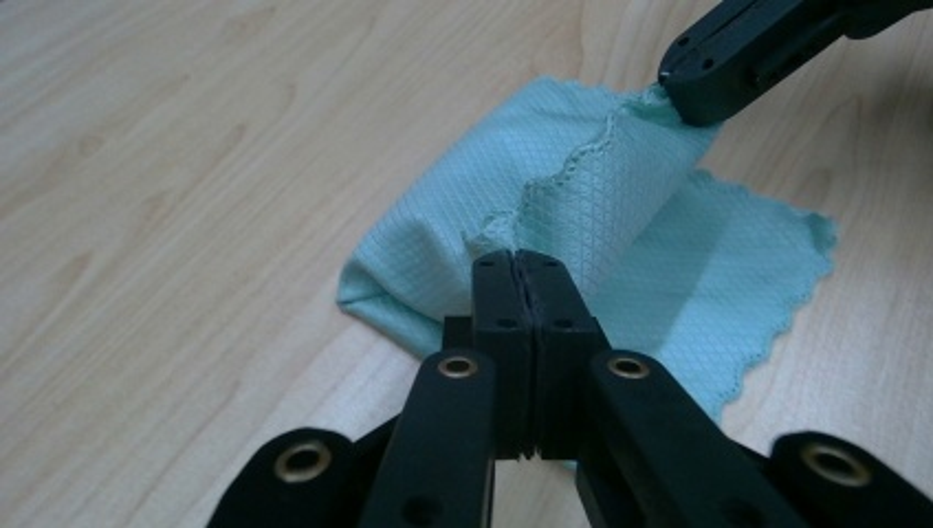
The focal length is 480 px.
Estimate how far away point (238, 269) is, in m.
0.180
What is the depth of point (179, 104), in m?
0.237
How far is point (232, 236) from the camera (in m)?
0.189
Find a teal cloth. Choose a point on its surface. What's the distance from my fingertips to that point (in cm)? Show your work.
Where the fingertips would meet: pixel (507, 296), depth ≈ 11.4 cm
Teal cloth: pixel (568, 181), depth ≈ 11.3 cm
Forward = object depth - fingertip depth = 11.3 - 11.4 = -0.1 cm
Right of the fingertips ≈ 1.5 cm
Down from the fingertips ≈ -2.7 cm
Straight-line distance = sqrt(forward^2 + right^2 + down^2) = sqrt((-0.1)^2 + 1.5^2 + (-2.7)^2) = 3.1 cm
